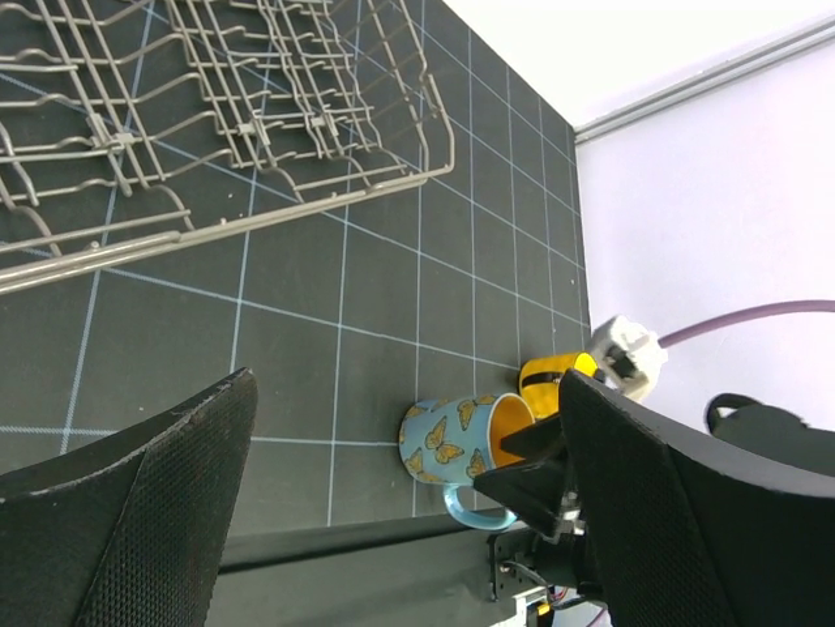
Input: Direction check: does moving the dish rack @ (305, 97) to the blue butterfly mug mean going left or right in the image?
Output: right
Input: Would a 2 in advance along the gripper axis move the fingertips beyond the level of the blue butterfly mug?
Output: Nope.
Input: Image question: is the dish rack @ (305, 97) up or down from the blue butterfly mug?
Output: up
